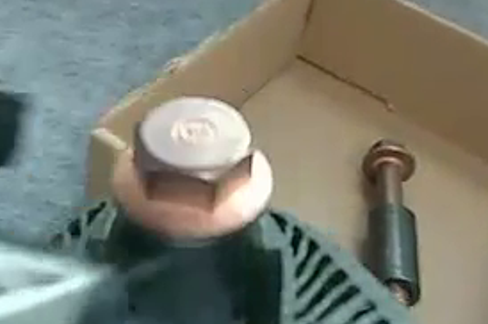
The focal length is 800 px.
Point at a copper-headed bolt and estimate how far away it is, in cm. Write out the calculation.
Pixel: (394, 250)
Endpoints: (370, 223), (416, 221)
Size in pixels = √((416 − 370)² + (223 − 221)²) = 46 px
Physical size ≈ 1.7 cm
Depth = focal length × physical size / size in pixels = 800 × 1.7 / 46 = 29.6 cm
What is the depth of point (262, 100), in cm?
35.7
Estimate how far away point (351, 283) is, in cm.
10.3
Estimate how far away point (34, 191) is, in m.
0.296
